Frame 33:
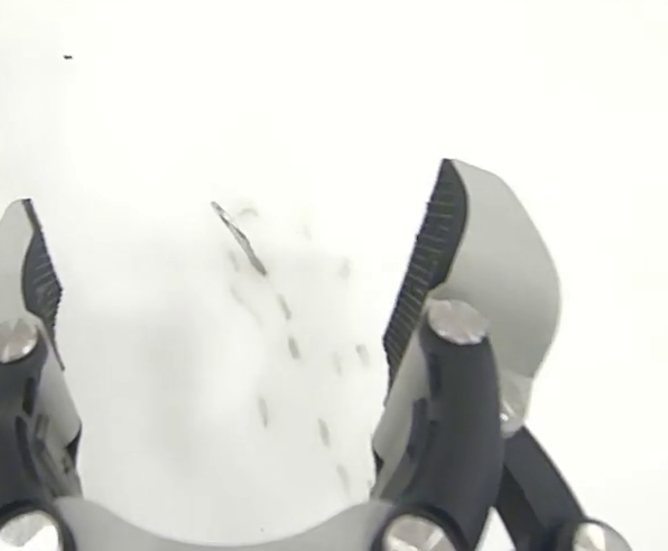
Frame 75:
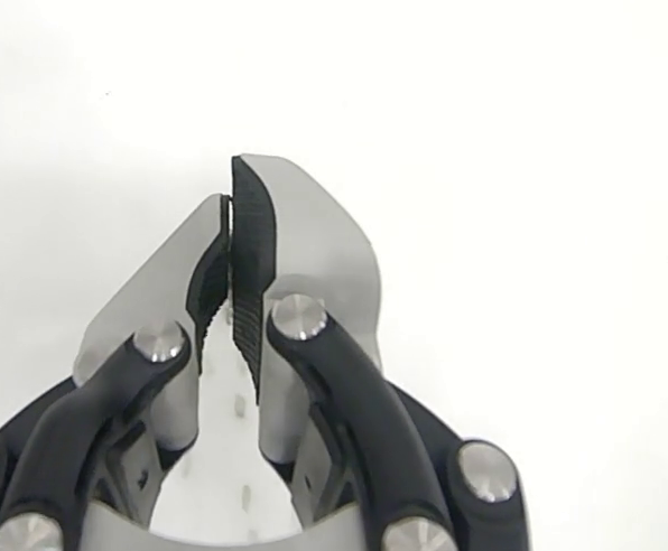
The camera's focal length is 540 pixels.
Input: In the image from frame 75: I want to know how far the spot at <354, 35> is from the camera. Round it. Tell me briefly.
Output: Roughly 0.17 m.
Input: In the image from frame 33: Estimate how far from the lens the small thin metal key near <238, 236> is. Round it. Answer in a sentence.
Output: I'd estimate 0.19 m.
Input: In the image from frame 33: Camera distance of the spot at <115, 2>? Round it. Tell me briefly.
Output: 0.18 m.
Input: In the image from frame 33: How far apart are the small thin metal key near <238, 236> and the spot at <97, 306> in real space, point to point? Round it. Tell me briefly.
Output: ~0.06 m
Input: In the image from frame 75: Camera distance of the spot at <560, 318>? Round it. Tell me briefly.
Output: 0.21 m or so.
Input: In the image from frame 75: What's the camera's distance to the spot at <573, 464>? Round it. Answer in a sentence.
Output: I'd estimate 0.22 m.
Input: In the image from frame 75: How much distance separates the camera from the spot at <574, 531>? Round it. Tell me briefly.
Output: Approximately 0.22 m.
